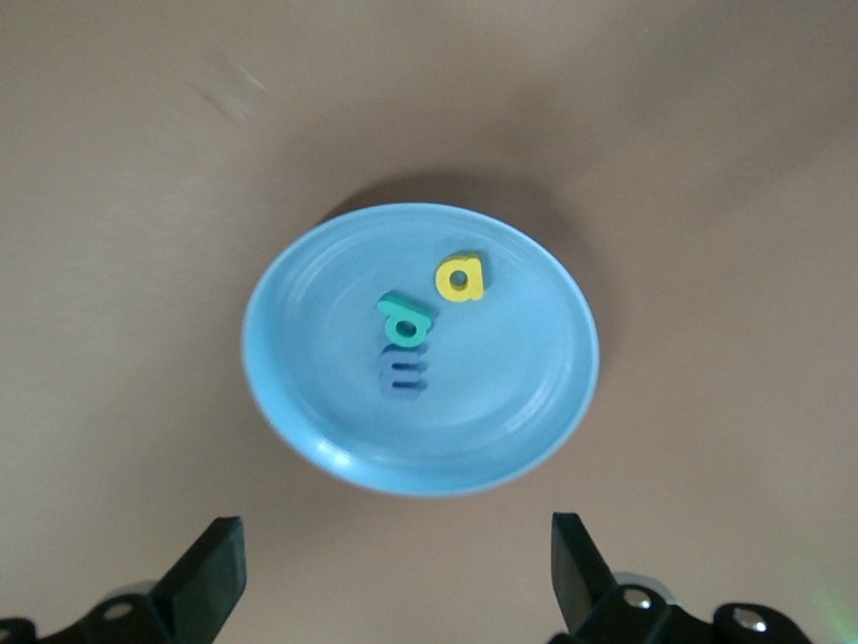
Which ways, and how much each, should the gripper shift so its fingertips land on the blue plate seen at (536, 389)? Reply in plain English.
73 millimetres right, 11 millimetres up and 154 millimetres forward to reach the blue plate seen at (536, 389).

